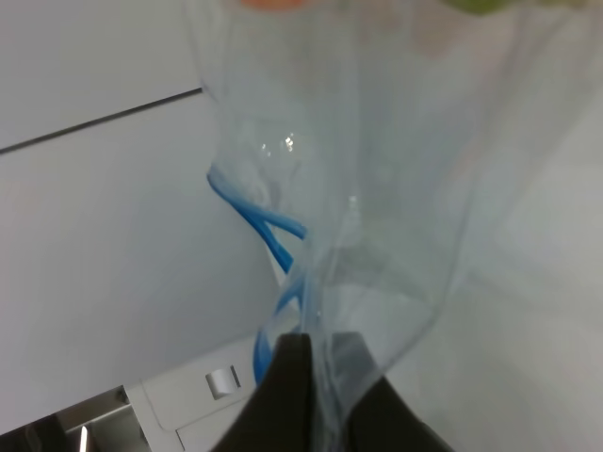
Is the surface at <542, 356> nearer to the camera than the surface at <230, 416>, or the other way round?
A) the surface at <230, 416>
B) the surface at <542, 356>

B

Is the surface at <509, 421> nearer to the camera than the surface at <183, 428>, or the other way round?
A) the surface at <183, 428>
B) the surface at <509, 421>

B

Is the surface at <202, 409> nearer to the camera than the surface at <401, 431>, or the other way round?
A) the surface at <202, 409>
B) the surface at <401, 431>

B

